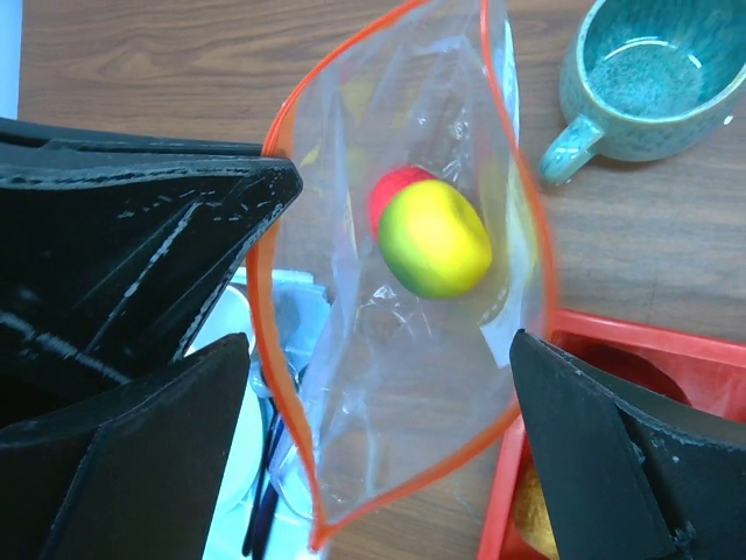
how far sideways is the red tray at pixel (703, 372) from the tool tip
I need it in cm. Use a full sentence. The lateral shift required before the jaws line up with the red tray at pixel (703, 372) is 22.8 centimetres to the right.
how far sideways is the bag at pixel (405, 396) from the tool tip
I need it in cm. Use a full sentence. The lateral shift required before the jaws line up with the bag at pixel (405, 396) is 2.1 centimetres to the right.
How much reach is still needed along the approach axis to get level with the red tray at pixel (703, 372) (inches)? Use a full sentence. The axial distance from the jaws to the red tray at pixel (703, 372) is 3.0 inches.
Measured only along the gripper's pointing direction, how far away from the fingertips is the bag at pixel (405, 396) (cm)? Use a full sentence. Along the tool axis, the bag at pixel (405, 396) sits beyond the tool tip by 10.0 centimetres.
